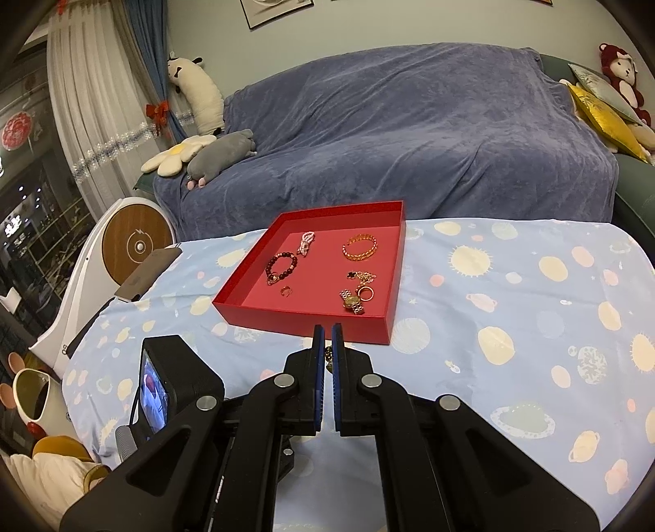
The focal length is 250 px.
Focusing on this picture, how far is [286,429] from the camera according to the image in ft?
0.225

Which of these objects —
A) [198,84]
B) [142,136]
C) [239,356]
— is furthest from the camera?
[198,84]

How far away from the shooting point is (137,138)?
1.200 meters

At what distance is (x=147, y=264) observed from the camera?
597 mm

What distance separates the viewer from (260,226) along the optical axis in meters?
1.063

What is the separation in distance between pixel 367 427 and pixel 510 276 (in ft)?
1.046

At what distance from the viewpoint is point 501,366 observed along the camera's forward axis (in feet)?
0.646

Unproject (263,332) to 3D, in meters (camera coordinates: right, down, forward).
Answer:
(-0.088, 0.091, 0.326)

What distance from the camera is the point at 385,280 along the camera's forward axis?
0.339 meters

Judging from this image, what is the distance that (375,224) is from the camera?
44.0cm

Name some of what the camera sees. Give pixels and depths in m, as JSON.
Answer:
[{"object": "phone", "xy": [147, 276], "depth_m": 0.539}, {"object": "watch", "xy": [352, 303], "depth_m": 0.304}, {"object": "blue throw", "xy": [409, 135], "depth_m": 0.872}]

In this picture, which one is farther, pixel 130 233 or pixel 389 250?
pixel 130 233

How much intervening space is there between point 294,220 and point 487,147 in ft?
2.328

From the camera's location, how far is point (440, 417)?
0.061 meters

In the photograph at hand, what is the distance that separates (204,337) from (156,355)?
0.795 feet

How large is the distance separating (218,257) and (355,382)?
1.657 ft

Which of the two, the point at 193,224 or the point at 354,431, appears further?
the point at 193,224

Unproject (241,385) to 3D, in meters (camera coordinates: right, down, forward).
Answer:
(-0.103, 0.143, 0.265)
